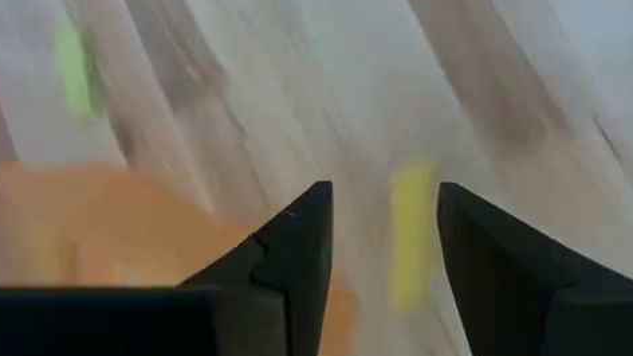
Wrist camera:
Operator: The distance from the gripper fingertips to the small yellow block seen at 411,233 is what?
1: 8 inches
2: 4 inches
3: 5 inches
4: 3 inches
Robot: 4
